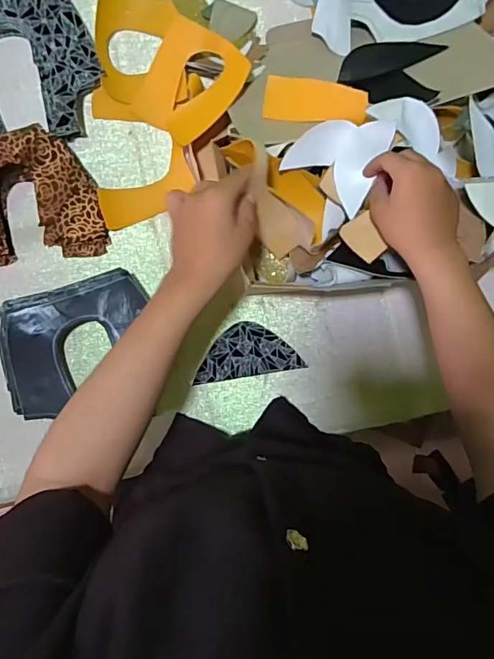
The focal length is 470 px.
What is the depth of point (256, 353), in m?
0.577
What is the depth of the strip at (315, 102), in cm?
48.8
